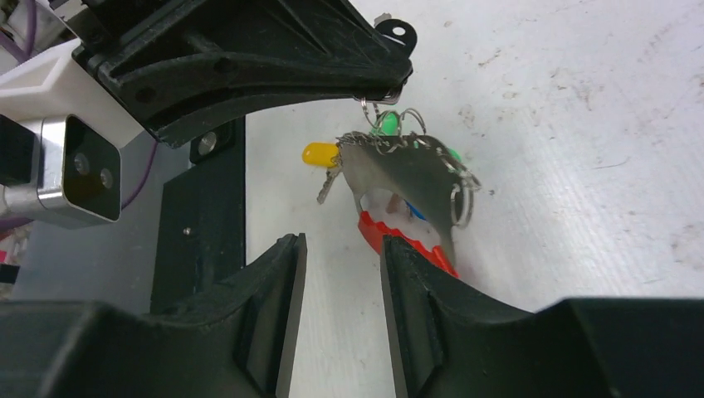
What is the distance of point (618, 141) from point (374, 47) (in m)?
0.16

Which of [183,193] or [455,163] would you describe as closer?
[455,163]

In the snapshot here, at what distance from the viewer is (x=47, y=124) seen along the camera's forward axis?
0.14 metres

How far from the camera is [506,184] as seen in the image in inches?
9.35

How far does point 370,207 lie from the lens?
28.5cm

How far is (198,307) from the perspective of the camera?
0.07m

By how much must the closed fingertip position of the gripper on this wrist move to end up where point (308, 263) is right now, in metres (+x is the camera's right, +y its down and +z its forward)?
(-0.031, 0.035, 0.148)

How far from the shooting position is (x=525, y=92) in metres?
0.26

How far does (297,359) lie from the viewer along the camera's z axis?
0.885 feet

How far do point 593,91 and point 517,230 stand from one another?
0.10 m

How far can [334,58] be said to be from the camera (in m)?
0.16

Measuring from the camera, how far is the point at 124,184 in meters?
0.51

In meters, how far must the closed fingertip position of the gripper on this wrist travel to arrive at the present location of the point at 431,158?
0.05

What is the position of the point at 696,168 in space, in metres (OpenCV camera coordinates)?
(0.185, -0.016, 0.189)

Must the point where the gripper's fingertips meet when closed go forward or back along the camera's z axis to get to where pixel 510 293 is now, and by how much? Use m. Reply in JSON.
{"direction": "forward", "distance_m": 0.064}

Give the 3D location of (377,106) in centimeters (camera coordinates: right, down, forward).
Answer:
(2.4, -7.9, 31.0)

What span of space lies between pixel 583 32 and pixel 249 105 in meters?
0.24

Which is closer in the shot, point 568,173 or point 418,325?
point 418,325

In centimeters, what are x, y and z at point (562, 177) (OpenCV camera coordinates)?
(13.2, -1.3, 22.2)

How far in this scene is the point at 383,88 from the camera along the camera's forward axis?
16.3 cm

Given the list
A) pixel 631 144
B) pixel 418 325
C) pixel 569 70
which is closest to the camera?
pixel 418 325

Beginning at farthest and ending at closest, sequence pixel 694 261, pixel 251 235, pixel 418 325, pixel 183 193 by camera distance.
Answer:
pixel 183 193 → pixel 251 235 → pixel 694 261 → pixel 418 325

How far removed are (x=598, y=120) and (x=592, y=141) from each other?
1.5 cm

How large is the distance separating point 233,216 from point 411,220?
7.54 inches

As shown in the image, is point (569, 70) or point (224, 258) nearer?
point (569, 70)

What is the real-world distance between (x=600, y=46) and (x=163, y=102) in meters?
0.27

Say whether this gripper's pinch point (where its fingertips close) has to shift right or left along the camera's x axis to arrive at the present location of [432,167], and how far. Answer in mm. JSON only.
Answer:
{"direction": "right", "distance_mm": 39}
